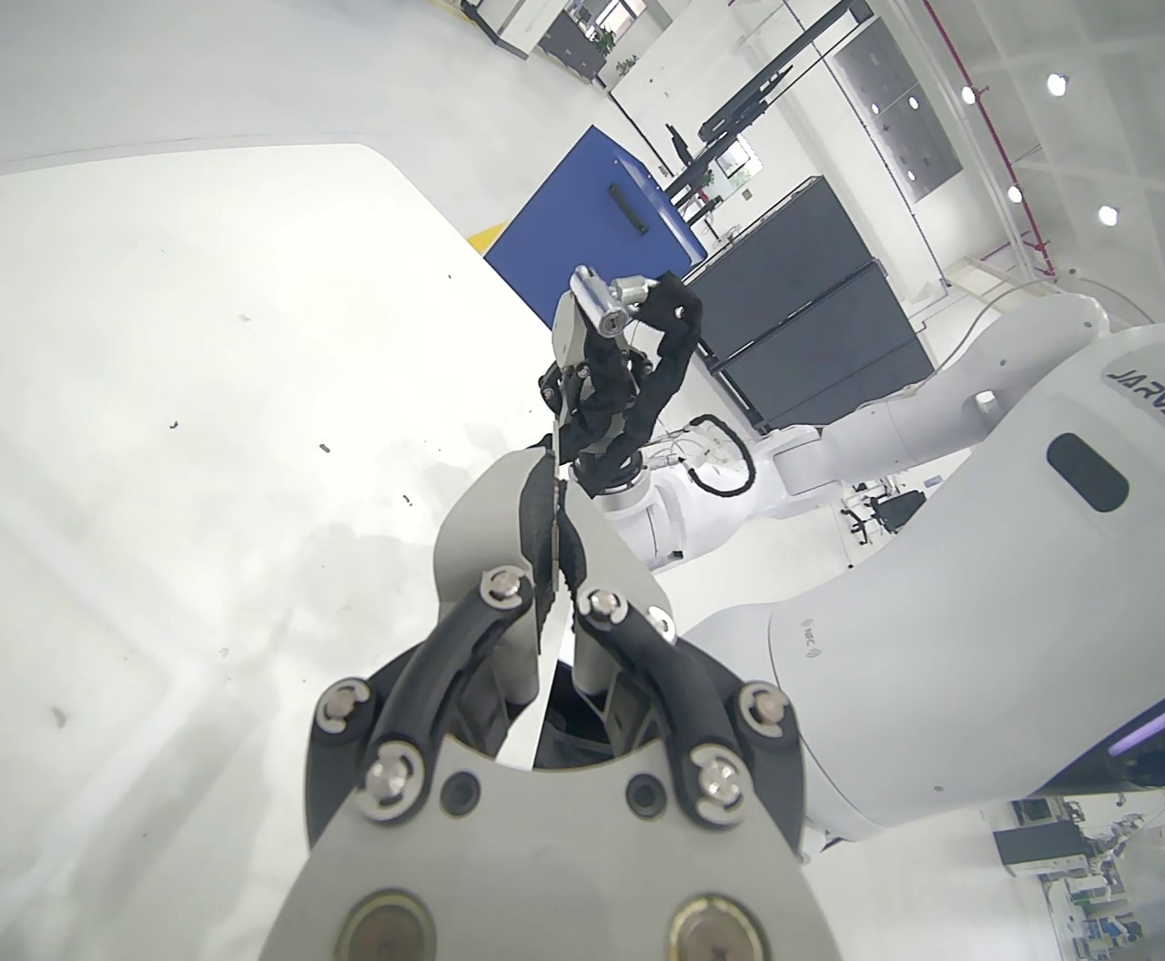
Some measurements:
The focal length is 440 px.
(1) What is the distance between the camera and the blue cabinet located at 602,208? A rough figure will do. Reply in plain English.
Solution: The blue cabinet located at 602,208 has a depth from the camera of 1059 millimeters.
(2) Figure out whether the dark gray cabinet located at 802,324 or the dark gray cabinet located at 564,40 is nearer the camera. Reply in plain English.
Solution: Comparing the dark gray cabinet located at 564,40 and the dark gray cabinet located at 802,324, the smaller distance from the camera belongs to the dark gray cabinet located at 802,324.
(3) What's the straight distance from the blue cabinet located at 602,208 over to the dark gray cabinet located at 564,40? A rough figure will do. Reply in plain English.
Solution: Going straight from the blue cabinet located at 602,208 to the dark gray cabinet located at 564,40 covers 6022 millimeters.
